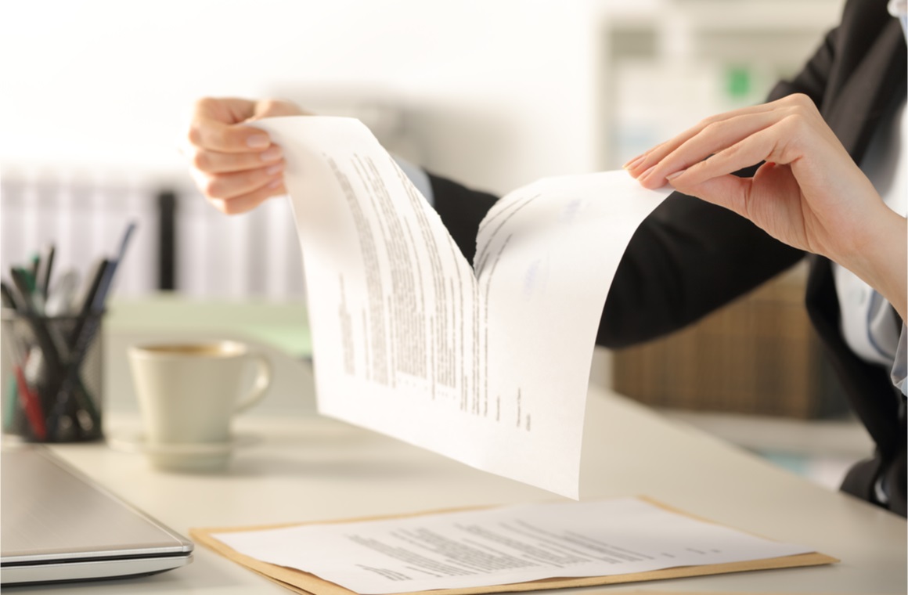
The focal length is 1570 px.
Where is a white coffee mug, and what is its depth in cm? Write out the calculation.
Pixel: (194, 398)
Endpoints: (154, 464), (228, 340)
Apparent span = √((228 − 154)² + (464 − 340)²) = 144 px
Physical span ≈ 10.6 cm
Depth = focal length × physical span ÷ apparent span = 1570 × 10.6 ÷ 144 = 115.6 cm
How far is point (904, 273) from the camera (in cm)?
90.5
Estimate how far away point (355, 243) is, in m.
1.035
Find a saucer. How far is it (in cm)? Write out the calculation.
Pixel: (181, 452)
Endpoints: (107, 444), (258, 441)
Apparent span = √((258 − 107)² + (444 − 441)²) = 151 px
Physical span ≈ 10.9 cm
Depth = focal length × physical span ÷ apparent span = 1570 × 10.9 ÷ 151 = 113.3 cm
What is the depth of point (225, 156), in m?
1.095
